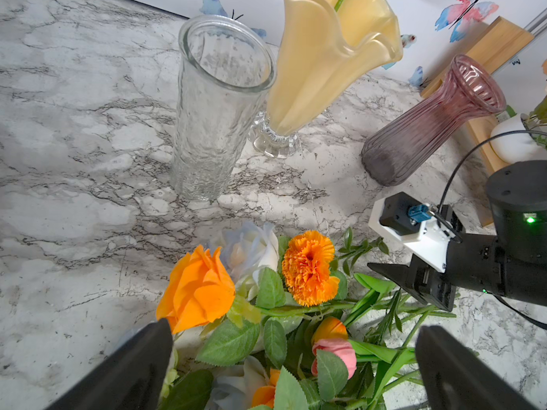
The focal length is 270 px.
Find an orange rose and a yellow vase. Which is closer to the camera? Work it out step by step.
Orange rose: at (197, 289), depth: about 20.1 cm
Yellow vase: at (325, 51), depth: about 24.9 cm
Depths: 20.1 < 24.9
Closer: orange rose
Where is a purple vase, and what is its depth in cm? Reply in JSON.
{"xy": [431, 121], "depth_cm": 39.0}
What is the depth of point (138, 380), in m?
0.080
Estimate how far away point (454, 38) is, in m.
0.666
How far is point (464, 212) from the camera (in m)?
0.585
